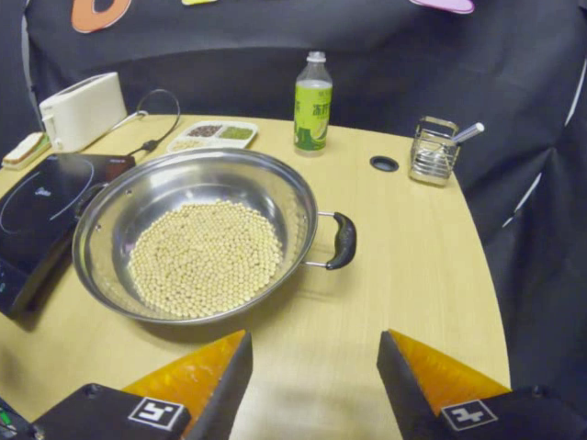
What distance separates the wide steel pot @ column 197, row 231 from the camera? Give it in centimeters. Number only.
37.2
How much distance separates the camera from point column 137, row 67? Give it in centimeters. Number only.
65.3
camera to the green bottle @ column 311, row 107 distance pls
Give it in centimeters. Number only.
46.3
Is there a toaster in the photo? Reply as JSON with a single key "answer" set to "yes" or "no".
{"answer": "yes"}
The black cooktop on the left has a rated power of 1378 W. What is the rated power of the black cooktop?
1378 W
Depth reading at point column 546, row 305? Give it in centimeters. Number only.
56.4
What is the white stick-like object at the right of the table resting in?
A small metal wire holder
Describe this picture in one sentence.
A gripper with two orange-padded fingers reaches towards a light wooden table holding a wide metal pan of pale beans, a bottle, a toaster, a black cooktop and a few other items.
